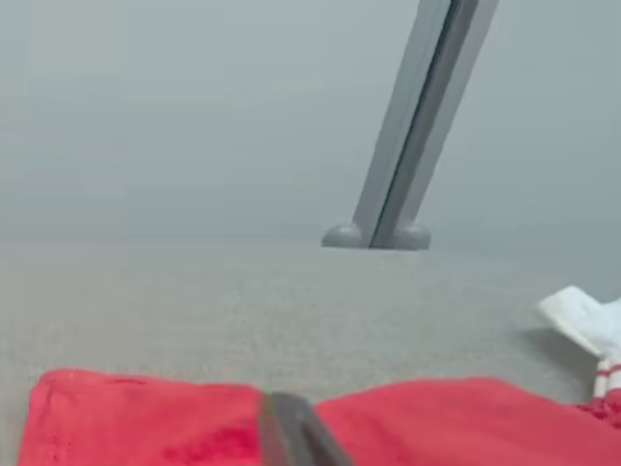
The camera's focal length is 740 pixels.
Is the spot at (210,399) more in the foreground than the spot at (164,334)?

yes

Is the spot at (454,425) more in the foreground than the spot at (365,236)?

yes

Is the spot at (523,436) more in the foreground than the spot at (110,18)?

yes

